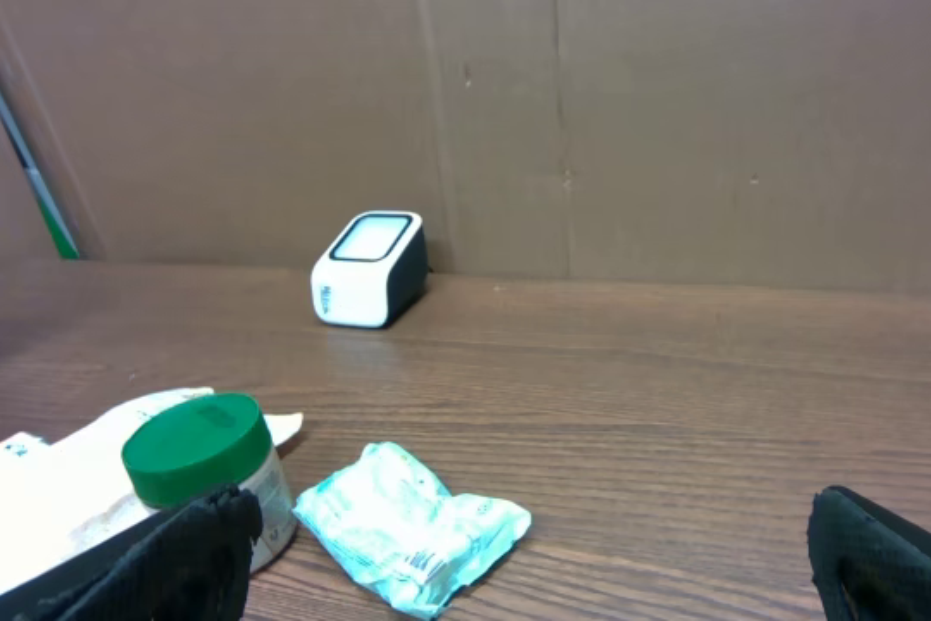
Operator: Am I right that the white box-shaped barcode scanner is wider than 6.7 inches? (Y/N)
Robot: N
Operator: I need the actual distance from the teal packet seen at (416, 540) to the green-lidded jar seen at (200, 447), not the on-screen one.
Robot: 4.7 inches
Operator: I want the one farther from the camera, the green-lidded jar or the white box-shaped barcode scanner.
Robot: the white box-shaped barcode scanner
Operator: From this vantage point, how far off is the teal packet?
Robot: 11.5 inches
